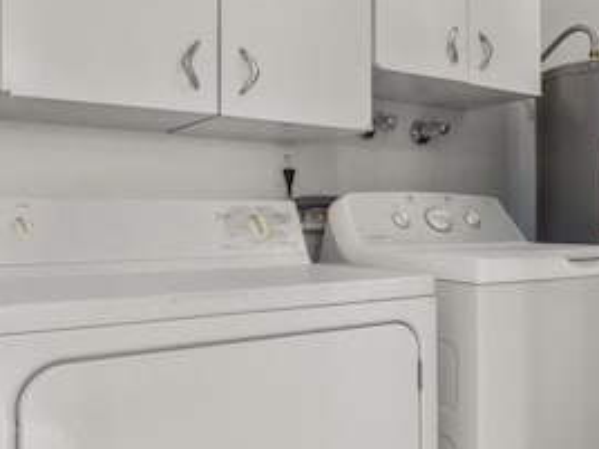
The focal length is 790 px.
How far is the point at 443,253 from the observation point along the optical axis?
1803 mm

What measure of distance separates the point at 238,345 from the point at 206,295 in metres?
0.10

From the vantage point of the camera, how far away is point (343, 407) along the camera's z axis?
1482 millimetres

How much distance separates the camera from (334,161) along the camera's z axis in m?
2.34

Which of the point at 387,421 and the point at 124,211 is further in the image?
the point at 124,211

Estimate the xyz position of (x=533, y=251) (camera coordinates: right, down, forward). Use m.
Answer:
(0.59, 0.07, 1.93)

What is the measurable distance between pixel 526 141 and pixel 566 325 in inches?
51.1

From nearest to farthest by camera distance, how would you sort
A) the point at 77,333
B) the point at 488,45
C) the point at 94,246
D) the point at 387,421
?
the point at 77,333
the point at 387,421
the point at 94,246
the point at 488,45

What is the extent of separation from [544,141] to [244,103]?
105 cm

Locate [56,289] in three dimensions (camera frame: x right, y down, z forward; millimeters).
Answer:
(-397, 109, 1429)

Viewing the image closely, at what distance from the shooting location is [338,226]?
2.06 metres

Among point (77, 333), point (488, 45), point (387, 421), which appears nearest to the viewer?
point (77, 333)

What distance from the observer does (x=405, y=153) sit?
2.51m

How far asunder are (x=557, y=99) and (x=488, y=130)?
1.58 ft

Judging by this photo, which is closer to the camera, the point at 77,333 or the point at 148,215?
the point at 77,333

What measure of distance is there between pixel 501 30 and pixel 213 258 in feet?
3.46

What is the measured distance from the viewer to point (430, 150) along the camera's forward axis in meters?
2.58

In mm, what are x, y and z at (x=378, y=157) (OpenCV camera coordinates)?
(250, -207, 2434)

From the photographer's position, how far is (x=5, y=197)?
1.83 metres

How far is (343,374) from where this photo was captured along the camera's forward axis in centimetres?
149

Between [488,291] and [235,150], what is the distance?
86 centimetres

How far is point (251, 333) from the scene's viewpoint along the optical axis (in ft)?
4.58

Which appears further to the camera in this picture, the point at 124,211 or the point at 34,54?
the point at 124,211
